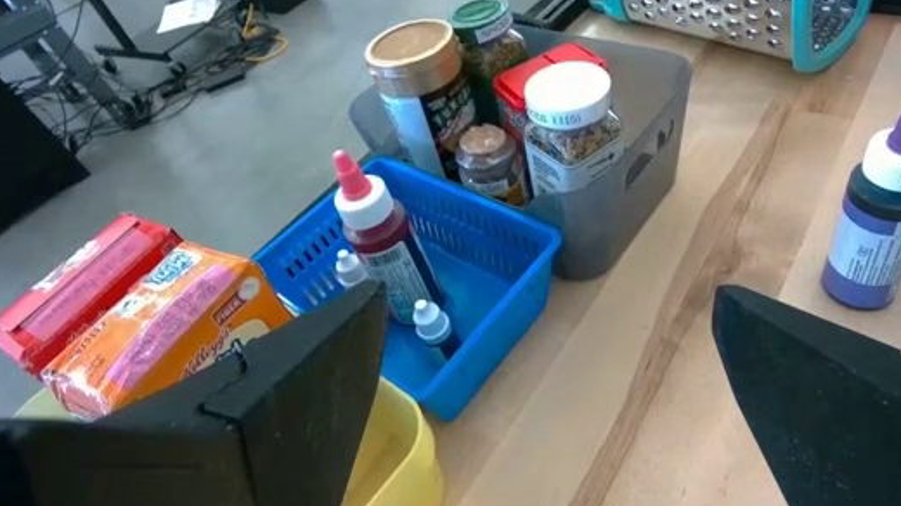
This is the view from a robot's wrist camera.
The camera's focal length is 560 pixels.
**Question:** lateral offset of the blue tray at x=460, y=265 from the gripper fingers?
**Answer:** left: 3.7 cm

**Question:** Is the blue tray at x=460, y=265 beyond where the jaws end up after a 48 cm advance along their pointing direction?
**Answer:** nope

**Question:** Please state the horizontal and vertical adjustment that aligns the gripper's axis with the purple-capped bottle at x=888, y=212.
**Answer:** right: 15.2 cm; down: 2.6 cm

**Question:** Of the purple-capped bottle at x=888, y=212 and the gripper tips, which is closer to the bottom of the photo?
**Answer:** the gripper tips

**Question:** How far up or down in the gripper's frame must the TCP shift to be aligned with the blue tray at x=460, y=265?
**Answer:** down: 10.6 cm

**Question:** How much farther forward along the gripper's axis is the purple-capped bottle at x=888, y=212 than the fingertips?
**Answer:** roughly 12.3 cm

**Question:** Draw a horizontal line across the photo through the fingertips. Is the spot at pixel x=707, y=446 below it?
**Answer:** yep

